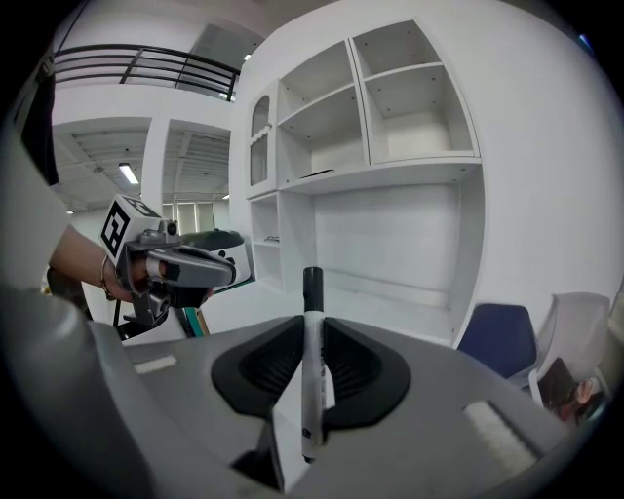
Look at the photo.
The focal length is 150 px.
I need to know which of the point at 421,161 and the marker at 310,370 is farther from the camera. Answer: I'd go with the point at 421,161.
